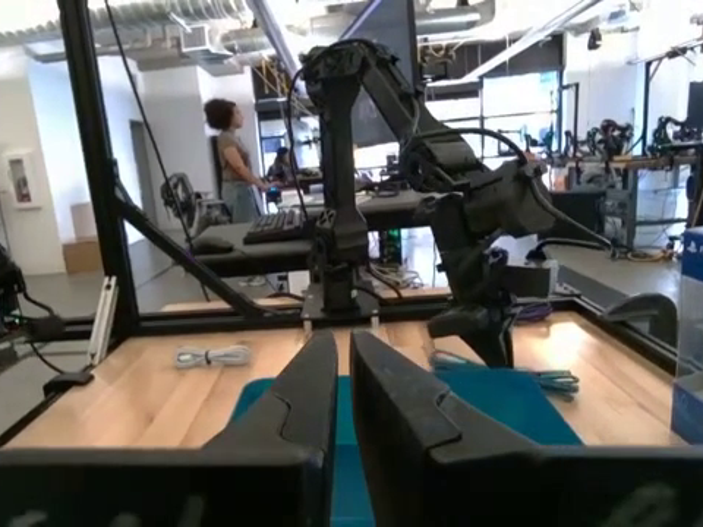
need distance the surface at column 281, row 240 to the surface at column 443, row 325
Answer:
69.8 centimeters
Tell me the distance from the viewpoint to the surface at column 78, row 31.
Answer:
67.9 centimeters
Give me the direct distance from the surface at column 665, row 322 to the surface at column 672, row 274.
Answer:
370.6 centimeters
